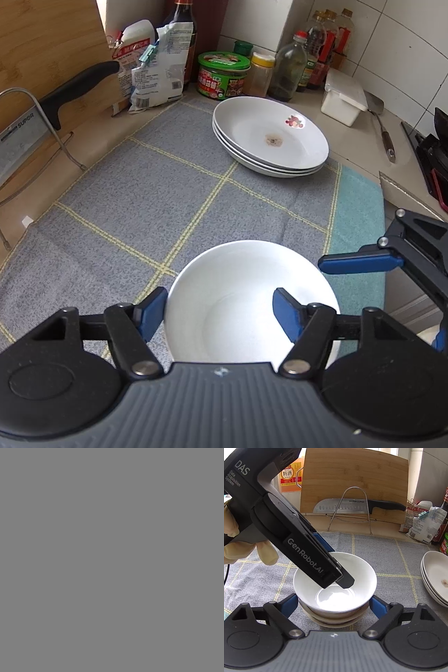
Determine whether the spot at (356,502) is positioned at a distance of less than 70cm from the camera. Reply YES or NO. YES
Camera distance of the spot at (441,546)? 36.6cm
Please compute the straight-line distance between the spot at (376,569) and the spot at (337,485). 27.6cm
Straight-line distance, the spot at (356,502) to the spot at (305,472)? 19.3cm
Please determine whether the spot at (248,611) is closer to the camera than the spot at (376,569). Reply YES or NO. YES
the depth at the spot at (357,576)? 17.0cm
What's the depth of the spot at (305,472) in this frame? 33.9cm
